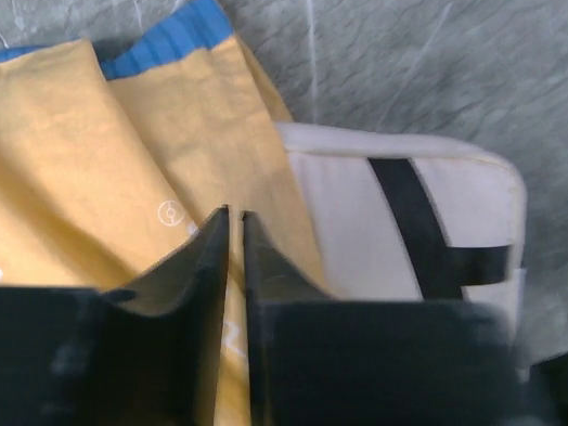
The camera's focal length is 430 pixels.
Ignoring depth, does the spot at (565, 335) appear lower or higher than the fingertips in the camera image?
Lower.
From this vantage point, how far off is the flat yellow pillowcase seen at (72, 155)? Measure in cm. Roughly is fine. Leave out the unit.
19
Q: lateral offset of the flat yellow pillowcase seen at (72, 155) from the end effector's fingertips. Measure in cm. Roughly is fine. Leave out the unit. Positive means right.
-7
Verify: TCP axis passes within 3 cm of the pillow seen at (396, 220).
No.
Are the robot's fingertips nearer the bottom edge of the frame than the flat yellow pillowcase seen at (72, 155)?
Yes.
